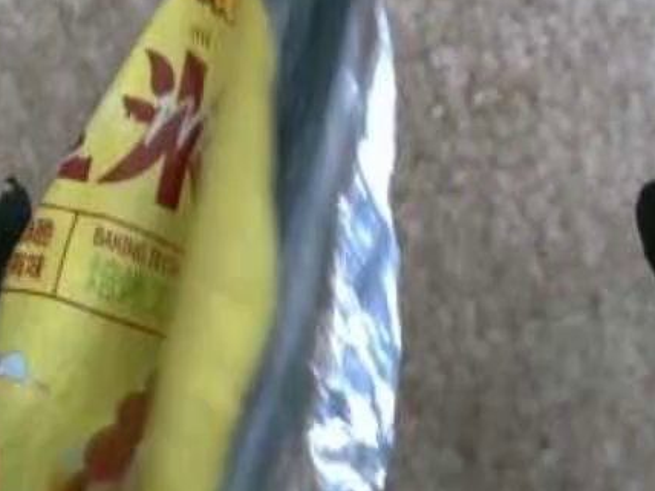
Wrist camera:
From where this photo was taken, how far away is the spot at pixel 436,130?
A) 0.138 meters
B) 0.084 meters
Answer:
A) 0.138 meters
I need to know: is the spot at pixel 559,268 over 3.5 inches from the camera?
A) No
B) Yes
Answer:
B) Yes
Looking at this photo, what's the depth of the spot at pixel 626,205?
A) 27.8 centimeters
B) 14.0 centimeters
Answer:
B) 14.0 centimeters
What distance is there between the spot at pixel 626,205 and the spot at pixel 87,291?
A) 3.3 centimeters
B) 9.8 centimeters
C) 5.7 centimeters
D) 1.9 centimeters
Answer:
B) 9.8 centimeters
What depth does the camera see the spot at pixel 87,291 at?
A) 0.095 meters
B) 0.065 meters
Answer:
A) 0.095 meters
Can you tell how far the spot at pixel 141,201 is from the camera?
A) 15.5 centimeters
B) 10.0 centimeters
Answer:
B) 10.0 centimeters
